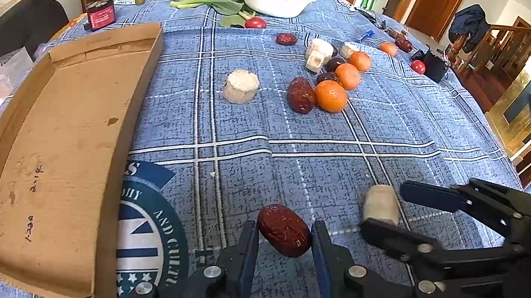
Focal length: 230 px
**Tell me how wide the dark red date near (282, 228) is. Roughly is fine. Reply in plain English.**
It's about 20 mm across.

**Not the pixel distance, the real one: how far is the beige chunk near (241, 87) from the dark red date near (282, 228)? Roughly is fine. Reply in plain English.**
The distance is about 146 mm.

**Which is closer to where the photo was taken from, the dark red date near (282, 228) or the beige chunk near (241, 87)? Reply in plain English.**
The dark red date, it seems.

